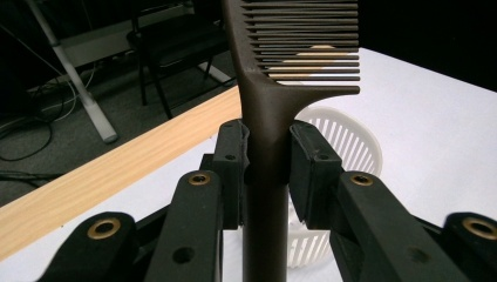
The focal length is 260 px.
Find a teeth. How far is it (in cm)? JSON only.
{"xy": [303, 32], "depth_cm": 10.3}
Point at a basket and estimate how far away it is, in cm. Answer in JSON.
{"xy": [353, 141], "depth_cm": 24.1}
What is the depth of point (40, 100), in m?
1.564
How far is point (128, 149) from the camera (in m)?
0.380
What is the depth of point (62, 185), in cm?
33.8
